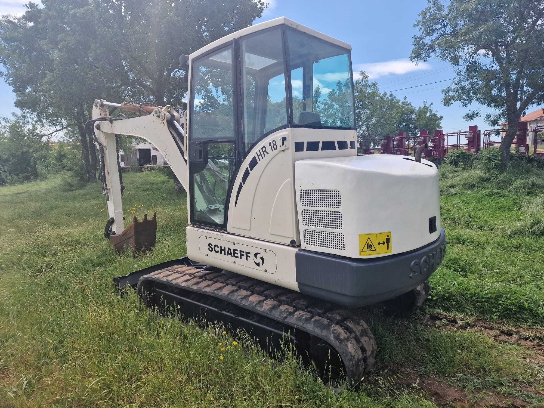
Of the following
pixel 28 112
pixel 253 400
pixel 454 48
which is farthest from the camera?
pixel 28 112

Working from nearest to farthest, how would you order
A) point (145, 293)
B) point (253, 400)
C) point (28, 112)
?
point (253, 400), point (145, 293), point (28, 112)

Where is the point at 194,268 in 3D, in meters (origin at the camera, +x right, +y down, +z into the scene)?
(-0.86, 0.72, 4.07)

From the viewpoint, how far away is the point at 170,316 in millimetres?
3811

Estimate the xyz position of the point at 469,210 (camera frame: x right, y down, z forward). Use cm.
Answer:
(468, 16, 865)

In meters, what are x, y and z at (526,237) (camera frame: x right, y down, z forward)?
(4.44, 0.59, 6.36)

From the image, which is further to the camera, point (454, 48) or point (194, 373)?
point (454, 48)

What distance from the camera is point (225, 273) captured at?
150 inches

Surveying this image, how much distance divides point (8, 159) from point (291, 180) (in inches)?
1239

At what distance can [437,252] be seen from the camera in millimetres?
3117

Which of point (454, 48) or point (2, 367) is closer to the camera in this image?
point (2, 367)

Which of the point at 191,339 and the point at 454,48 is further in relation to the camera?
the point at 454,48

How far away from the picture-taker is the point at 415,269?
2.83m

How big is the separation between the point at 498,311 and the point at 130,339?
3.86 metres

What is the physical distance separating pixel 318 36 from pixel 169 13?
34.3ft

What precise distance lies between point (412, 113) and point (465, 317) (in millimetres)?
49138

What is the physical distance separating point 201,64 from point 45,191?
63.0 feet

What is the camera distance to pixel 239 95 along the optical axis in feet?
10.6

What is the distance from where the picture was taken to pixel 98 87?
12.7m

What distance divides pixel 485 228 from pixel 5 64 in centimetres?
2256

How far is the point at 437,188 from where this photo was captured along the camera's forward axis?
10.4ft

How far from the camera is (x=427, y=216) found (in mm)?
2979

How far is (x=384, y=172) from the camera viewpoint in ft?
8.68
